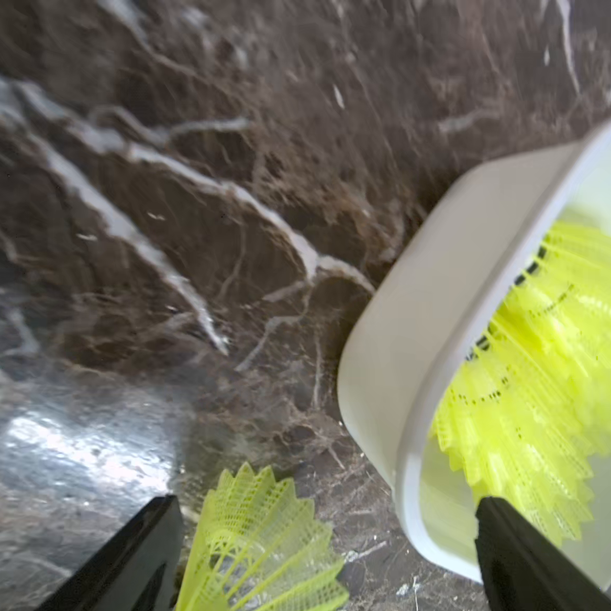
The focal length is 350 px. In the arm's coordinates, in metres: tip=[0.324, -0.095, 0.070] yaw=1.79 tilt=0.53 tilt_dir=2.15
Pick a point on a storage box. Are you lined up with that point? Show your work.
Storage box: at (471, 304)
Where the gripper would land: (256, 405)
Gap right in the image ≈ 0.046 m
Gap up in the image ≈ 0.049 m
Image right, in the arm's axes = (cos(yaw), sin(yaw)) = (cos(1.79), sin(1.79)) = (-0.217, 0.976)
Image up, in the arm's axes = (-sin(yaw), cos(yaw)) = (-0.976, -0.217)
Move = gap right · image right + gap up · image up = 0.046 · (-0.217, 0.976) + 0.049 · (-0.976, -0.217) = (-0.058, 0.034) m
New position = tip + move = (0.324, -0.095) + (-0.058, 0.034) = (0.266, -0.061) m
Distance to move = √((-0.058)² + 0.034²) = 0.067 m
Lined up (within 0.02 m)? 0.067 ≥ 0.02, so no
